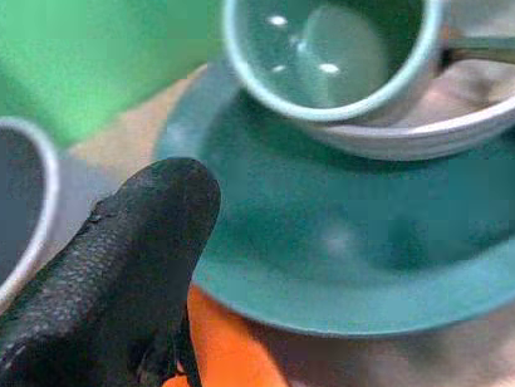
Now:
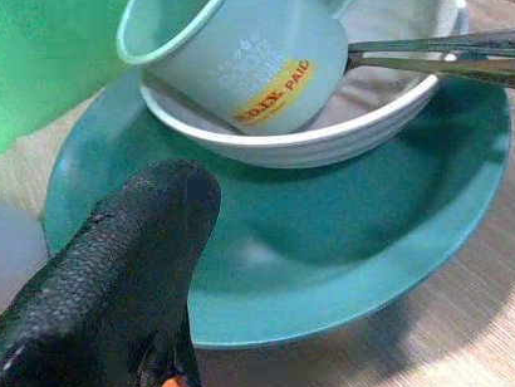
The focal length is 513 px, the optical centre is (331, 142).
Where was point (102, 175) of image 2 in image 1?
[200, 153]
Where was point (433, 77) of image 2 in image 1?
out of view
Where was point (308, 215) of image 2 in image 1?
[404, 210]
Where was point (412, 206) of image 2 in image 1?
out of view
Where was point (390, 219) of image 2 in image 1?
[492, 221]
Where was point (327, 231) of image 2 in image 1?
[424, 228]
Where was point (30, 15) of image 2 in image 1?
out of view
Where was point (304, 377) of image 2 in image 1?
[396, 374]
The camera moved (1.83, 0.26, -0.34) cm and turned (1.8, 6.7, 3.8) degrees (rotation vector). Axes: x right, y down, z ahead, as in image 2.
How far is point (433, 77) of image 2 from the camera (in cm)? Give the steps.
In image 1: out of view, so can't triangulate
Depth by eye ~ 19.4 cm
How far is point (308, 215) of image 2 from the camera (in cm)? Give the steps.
In image 1: (404, 210)
Lens distortion: small
Corrected for the turn = (404, 210) rotated by (-1.8, -6.7, -3.8) degrees = (349, 223)
Disparity in x = 349 - 308 = 41 px
Pixels from centre = 349 - 331 = 18 px
Depth = (focal length * move right - pixels from centre * move ahead) / disparity = (513 * 1.83 - 18 * (-0.34)) / 41 = (938.79 - (-6.12)) / 41 = 944.91 / 41 = 23.0 cm
